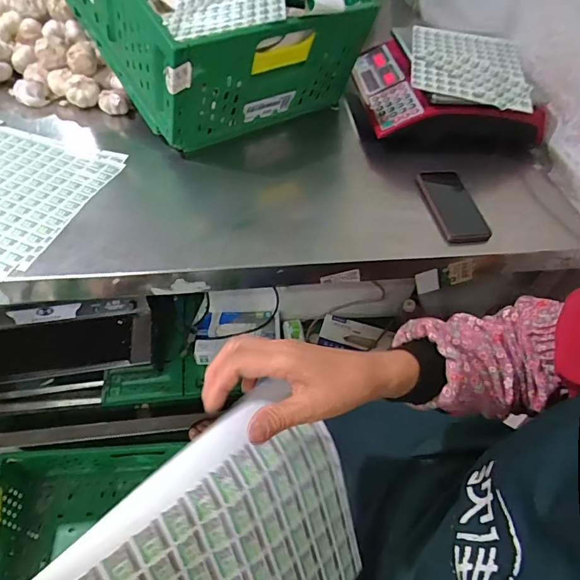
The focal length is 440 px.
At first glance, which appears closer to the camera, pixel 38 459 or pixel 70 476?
pixel 38 459

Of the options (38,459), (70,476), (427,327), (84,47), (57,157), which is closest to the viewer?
(427,327)

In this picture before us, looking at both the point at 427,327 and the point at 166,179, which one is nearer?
the point at 427,327

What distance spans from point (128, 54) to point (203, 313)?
63.6 cm

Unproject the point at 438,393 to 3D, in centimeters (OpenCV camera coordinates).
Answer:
(13.4, 9.4, 39.7)

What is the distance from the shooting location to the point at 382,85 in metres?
0.856

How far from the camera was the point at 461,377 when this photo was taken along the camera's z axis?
379 mm

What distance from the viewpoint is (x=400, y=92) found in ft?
2.741

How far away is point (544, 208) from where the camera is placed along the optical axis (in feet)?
2.519

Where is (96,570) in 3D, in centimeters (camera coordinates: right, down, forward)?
(-11.4, 16.6, 26.0)

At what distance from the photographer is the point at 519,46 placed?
0.881 meters

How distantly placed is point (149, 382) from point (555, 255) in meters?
0.939

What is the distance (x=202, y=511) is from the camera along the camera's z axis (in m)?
0.301

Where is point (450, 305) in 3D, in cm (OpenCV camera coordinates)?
(41.9, 4.0, 115.1)

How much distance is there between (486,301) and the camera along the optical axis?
112.4 centimetres

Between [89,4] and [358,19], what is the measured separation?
471 mm

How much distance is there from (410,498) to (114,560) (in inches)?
14.14

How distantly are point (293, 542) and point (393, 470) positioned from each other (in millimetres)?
229

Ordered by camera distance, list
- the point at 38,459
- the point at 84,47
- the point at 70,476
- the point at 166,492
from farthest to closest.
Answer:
the point at 70,476 > the point at 38,459 > the point at 84,47 > the point at 166,492

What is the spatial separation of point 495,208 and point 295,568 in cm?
65.2

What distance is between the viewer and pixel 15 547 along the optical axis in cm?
101.7

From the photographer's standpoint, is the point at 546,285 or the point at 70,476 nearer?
the point at 546,285

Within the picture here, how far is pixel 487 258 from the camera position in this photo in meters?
0.685
